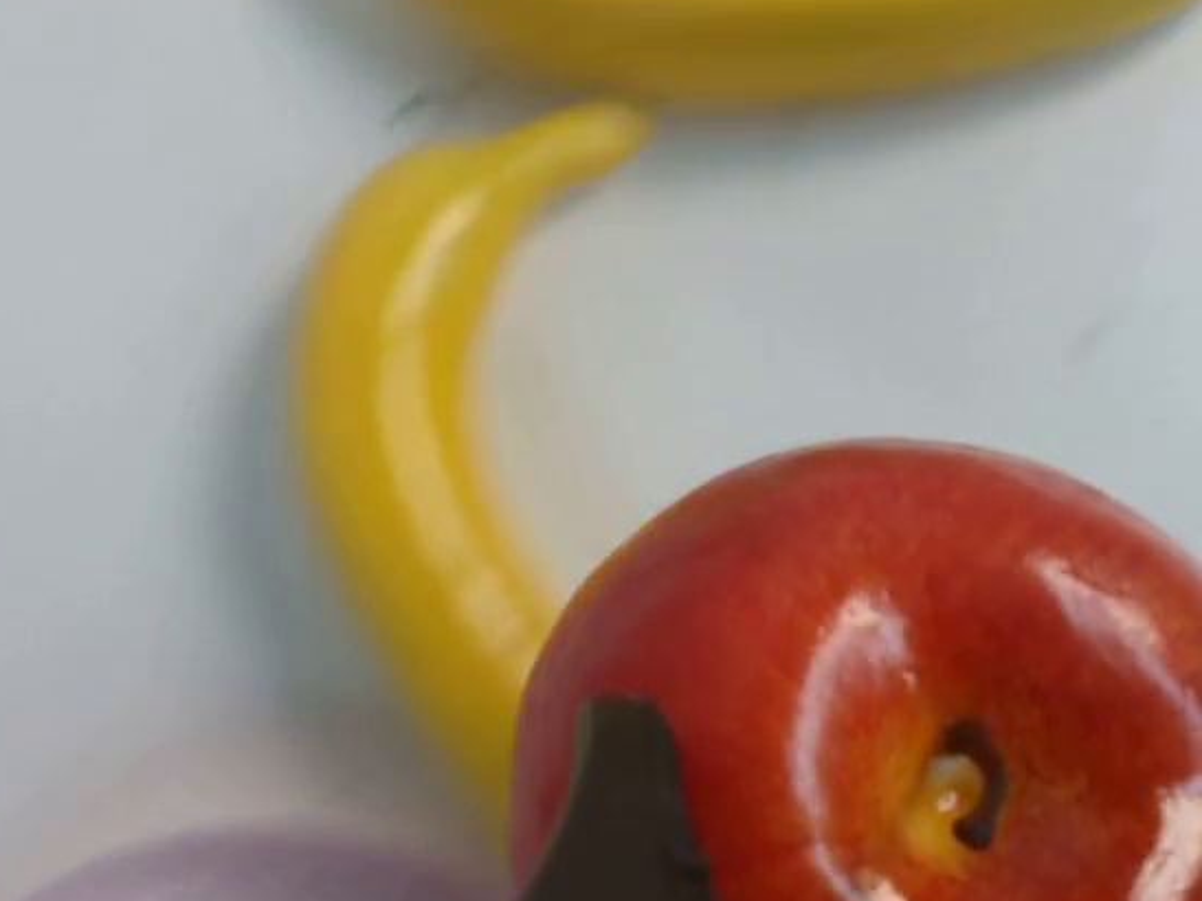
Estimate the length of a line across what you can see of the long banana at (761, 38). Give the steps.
Actual size ≈ 12.3 cm
Edge pixels: (475, 38), (1113, 38)
Apparent size = 1113 - 475 = 638 px
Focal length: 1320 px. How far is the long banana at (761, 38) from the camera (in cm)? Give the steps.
Distance = focal length × actual size / apparent size = 1320 × 12.3 / 638 = 25.4 cm
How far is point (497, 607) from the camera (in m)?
0.232
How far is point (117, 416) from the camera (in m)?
0.282
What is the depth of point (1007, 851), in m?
0.114
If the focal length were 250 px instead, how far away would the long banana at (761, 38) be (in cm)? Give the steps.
Distance = focal length × actual size / apparent size = 250 × 12.3 / 638 = 4.8 cm
